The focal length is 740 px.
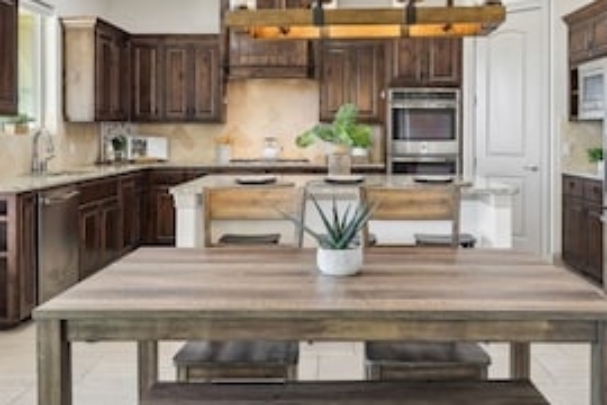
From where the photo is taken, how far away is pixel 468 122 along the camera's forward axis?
7354 mm

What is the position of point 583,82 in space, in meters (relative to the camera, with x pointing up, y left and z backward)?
(1.04, -2.42, -6.21)

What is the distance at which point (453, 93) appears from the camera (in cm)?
747

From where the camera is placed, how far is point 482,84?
283 inches

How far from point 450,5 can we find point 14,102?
3.48 meters

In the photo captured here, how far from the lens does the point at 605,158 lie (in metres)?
5.16

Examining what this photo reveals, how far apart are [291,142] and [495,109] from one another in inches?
91.2

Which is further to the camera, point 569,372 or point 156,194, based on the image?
point 156,194

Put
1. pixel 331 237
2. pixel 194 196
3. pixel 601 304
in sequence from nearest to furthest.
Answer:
1. pixel 601 304
2. pixel 331 237
3. pixel 194 196

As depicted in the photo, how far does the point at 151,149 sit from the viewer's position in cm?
829

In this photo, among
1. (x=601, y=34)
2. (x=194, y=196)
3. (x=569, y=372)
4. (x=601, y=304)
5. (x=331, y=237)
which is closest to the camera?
(x=601, y=304)

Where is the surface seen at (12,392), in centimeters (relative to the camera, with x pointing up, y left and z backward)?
(-89, 138, -370)

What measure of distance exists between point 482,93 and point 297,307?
5.70 metres

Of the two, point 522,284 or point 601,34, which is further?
point 601,34

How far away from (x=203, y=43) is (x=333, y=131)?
14.1 ft

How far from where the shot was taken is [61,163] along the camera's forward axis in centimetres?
689

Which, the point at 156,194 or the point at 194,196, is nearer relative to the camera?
the point at 194,196

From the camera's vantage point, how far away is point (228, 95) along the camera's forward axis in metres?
8.24

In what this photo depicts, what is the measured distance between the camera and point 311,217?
4.11 metres

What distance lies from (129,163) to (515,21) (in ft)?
13.5

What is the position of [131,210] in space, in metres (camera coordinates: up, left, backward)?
(-0.05, 1.64, -7.22)

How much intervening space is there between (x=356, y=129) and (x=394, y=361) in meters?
1.76

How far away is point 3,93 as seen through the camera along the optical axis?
506 centimetres
